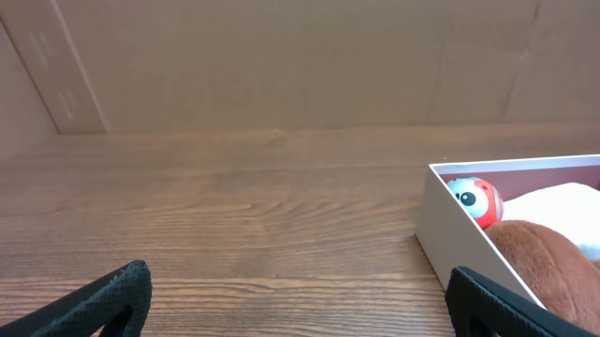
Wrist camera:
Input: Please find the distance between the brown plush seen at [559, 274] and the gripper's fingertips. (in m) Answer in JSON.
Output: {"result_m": 0.197}
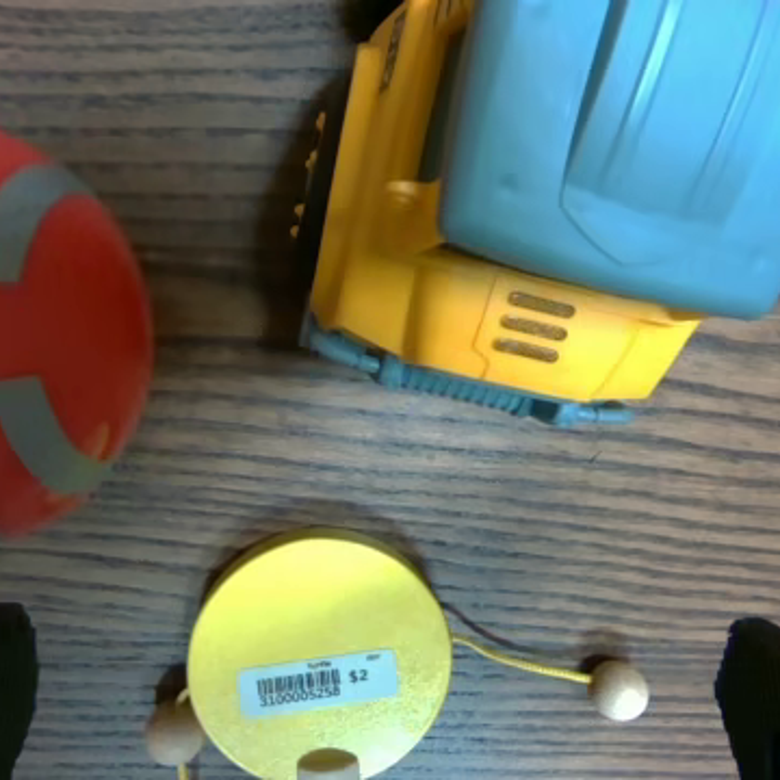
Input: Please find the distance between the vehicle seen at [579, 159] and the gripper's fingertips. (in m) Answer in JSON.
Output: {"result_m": 0.066}
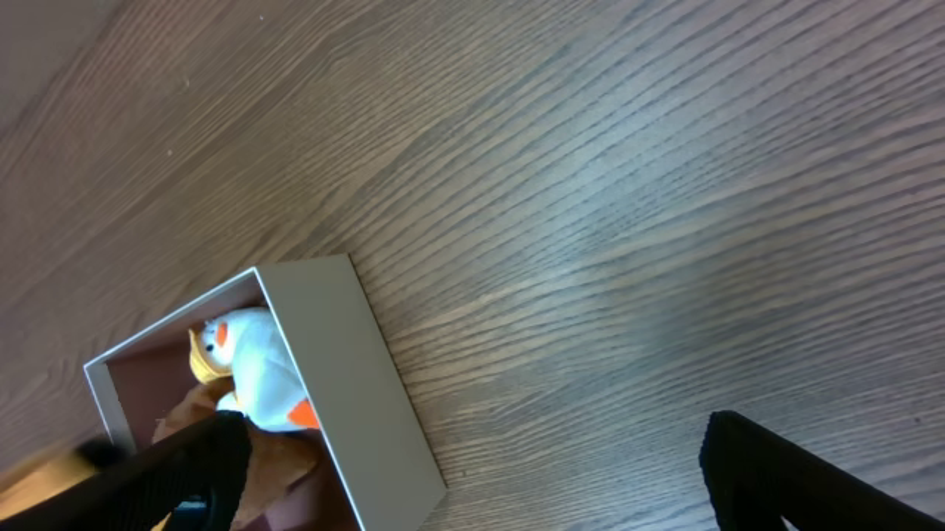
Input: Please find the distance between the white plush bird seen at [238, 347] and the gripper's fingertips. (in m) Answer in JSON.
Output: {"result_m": 0.290}
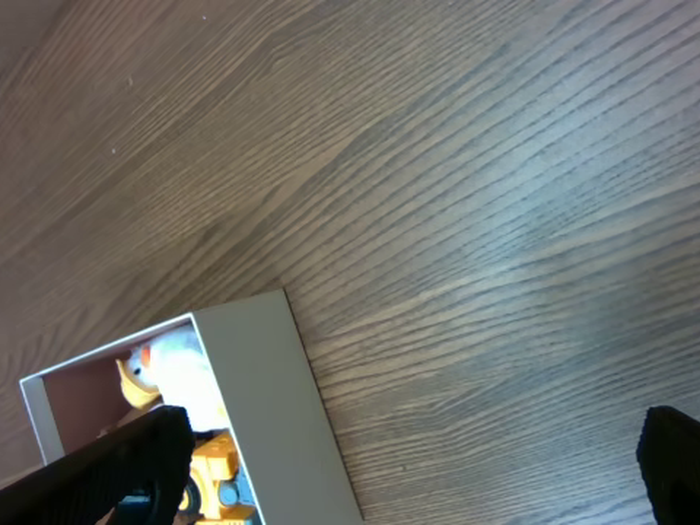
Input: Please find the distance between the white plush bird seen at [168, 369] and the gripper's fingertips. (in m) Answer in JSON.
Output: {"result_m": 0.295}
